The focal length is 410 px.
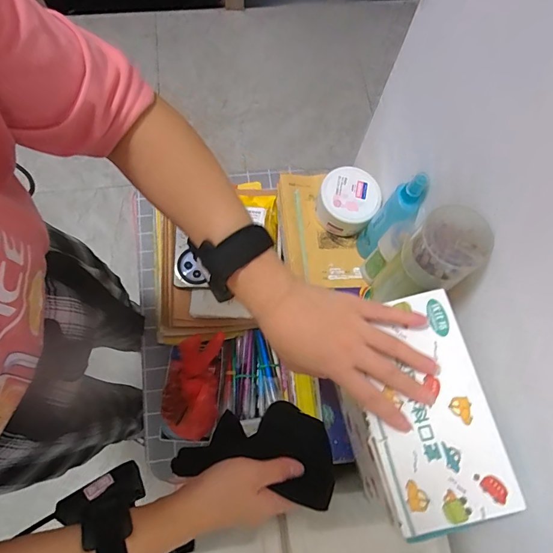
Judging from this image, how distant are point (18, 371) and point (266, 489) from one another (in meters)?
0.229

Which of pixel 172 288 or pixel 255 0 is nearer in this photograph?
pixel 172 288

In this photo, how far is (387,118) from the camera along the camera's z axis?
2.057ft

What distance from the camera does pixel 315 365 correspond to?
1.098ft

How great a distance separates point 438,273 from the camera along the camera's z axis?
0.375 metres

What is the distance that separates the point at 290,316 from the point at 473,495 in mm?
202

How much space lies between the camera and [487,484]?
0.323 meters

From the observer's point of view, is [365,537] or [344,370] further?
[365,537]

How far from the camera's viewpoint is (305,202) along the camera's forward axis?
0.683m

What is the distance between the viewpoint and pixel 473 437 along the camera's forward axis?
334 millimetres

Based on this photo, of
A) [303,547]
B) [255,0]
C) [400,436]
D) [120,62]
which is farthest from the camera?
[255,0]

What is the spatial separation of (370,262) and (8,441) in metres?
0.482

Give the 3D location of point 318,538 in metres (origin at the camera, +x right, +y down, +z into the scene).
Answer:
(0.045, 0.280, 0.433)

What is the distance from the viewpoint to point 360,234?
0.642 m

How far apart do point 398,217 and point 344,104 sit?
1178mm

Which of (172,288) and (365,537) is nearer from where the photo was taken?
(365,537)

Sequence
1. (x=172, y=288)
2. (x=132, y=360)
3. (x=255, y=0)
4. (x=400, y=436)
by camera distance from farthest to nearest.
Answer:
(x=255, y=0) > (x=132, y=360) > (x=172, y=288) > (x=400, y=436)

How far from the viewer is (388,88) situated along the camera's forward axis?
1.946 ft

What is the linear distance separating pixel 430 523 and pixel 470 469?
2.11 inches

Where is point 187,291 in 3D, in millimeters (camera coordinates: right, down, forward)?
(-153, 25, 695)

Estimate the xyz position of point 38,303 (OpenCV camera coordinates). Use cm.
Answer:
(-18.6, 2.1, 31.7)

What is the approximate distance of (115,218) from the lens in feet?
4.613

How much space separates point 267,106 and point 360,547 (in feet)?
4.868
